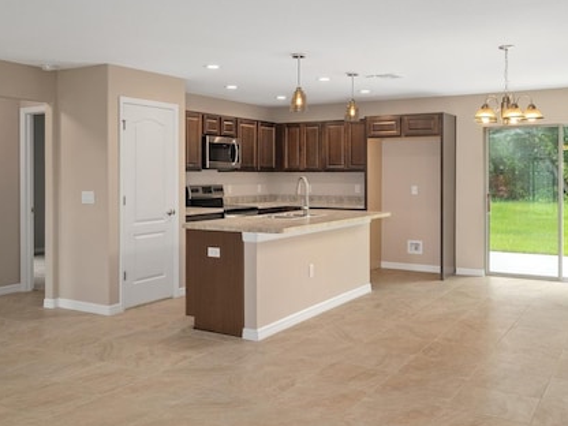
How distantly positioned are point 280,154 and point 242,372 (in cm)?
609

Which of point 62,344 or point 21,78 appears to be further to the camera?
point 21,78

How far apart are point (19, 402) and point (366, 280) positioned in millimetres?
4644

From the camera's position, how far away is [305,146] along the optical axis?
32.8 ft

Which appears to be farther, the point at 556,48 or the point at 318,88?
the point at 318,88

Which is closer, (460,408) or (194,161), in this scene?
(460,408)

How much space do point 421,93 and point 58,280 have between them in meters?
5.38

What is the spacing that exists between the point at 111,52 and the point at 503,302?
4946mm

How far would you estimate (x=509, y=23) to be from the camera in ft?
15.8

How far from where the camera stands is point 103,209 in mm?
6403

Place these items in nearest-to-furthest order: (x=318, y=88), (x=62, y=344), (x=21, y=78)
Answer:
(x=62, y=344) → (x=21, y=78) → (x=318, y=88)

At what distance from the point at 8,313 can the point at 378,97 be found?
19.0 feet

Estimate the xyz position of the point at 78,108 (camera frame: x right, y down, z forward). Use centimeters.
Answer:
(-220, -112, 655)

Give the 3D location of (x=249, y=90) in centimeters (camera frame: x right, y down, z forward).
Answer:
(-47, -165, 836)

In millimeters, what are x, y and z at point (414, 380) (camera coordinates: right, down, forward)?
(914, 1176, 4386)

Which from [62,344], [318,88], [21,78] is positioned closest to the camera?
[62,344]

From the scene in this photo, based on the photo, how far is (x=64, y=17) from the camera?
14.8 ft

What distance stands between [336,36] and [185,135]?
9.63 feet

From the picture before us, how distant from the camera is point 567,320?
20.4 ft

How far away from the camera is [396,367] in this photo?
183 inches

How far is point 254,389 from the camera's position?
4.15 meters

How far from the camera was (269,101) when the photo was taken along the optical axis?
31.4ft

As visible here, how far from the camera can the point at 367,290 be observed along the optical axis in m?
7.61
